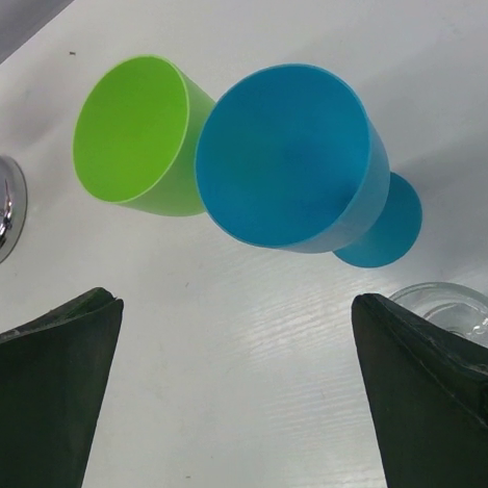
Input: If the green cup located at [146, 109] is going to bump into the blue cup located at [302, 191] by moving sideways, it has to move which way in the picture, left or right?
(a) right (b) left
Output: a
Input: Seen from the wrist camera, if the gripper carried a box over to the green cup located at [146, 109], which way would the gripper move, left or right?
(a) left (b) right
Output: a
